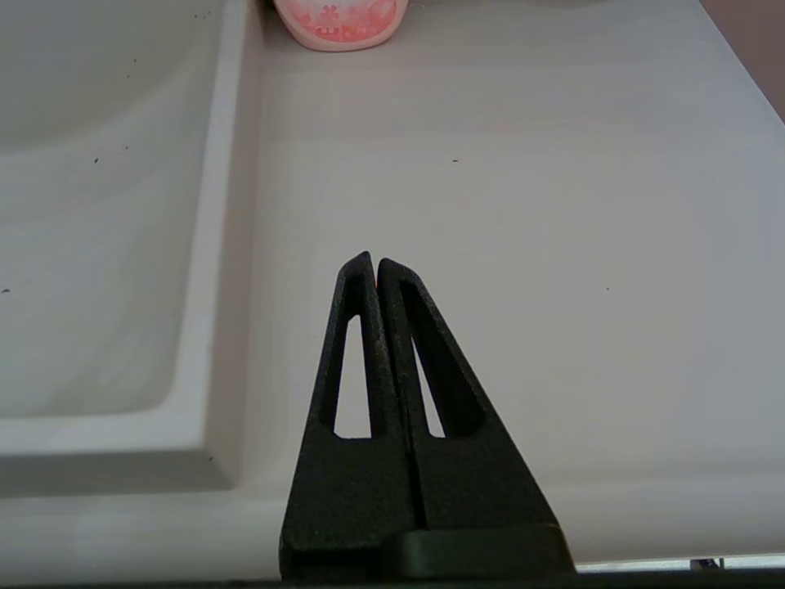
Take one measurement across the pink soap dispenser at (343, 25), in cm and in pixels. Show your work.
Physical size ~ 8.4 cm
Edges: (286, 25), (397, 25)
Size in the image = 397 - 286 = 111 px
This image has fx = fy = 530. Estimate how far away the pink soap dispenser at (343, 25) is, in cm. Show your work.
Distance from the camera = focal length * physical size / size in the image = 530 * 8.4 / 111 = 40.1 cm
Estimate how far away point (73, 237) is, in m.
0.380
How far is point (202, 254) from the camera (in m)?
0.260
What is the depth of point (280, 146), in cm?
36.3
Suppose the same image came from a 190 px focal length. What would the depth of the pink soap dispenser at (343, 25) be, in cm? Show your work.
Distance from the camera = focal length * physical size / size in the image = 190 * 8.4 / 111 = 14.4 cm
